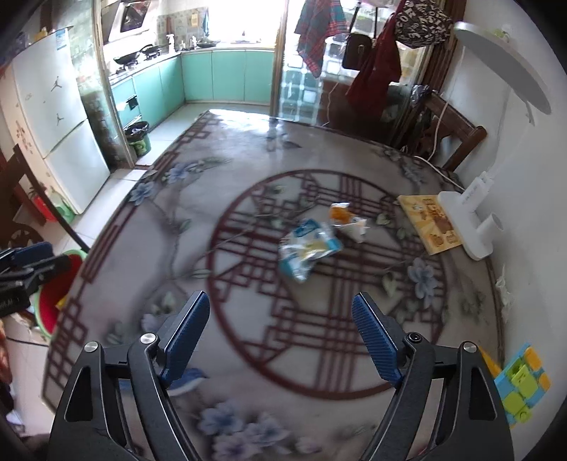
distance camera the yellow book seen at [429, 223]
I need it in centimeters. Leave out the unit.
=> 39.4
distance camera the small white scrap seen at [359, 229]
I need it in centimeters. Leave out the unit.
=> 32.7
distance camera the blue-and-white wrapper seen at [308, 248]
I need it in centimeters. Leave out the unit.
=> 32.6
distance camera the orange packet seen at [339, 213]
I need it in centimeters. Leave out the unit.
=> 35.5
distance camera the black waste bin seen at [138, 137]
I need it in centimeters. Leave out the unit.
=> 149.5
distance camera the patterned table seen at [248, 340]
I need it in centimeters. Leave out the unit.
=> 25.4
